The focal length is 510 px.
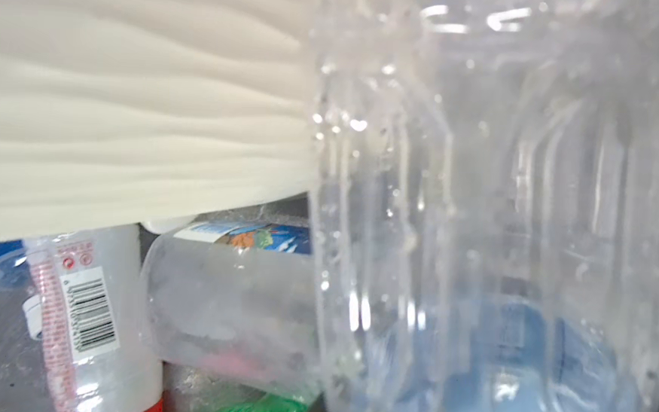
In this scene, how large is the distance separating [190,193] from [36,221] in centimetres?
4.4

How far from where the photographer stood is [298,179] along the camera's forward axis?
0.249 m

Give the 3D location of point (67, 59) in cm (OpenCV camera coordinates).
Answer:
(-5.7, -3.3, 13.8)

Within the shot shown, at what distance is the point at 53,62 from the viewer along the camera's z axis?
137 millimetres

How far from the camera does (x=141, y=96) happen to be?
15.7cm

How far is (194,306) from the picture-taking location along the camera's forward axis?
0.892 ft

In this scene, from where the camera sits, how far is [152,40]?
0.147 metres

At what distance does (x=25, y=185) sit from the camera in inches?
6.47

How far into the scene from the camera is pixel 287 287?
0.230 meters

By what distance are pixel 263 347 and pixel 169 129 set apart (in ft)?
0.344

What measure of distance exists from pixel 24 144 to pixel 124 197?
0.155 feet

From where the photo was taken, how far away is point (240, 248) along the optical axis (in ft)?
0.837

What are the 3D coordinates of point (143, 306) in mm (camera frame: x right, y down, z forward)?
(-106, 54, 377)

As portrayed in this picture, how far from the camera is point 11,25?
4.99 inches

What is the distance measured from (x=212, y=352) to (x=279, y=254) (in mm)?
57

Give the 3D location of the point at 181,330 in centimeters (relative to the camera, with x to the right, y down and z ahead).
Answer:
(-6.3, 5.2, 28.1)

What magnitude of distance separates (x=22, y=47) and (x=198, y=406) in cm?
28.3

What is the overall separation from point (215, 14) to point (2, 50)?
0.047m
